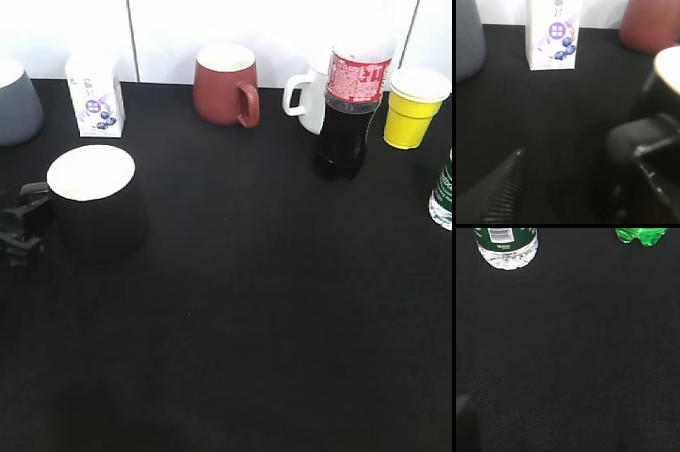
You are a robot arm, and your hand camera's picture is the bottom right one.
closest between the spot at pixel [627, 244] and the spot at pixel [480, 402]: The spot at pixel [480, 402].
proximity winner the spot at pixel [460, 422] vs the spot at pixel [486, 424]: The spot at pixel [460, 422].
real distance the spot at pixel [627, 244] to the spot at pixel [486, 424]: 22.1 centimeters.
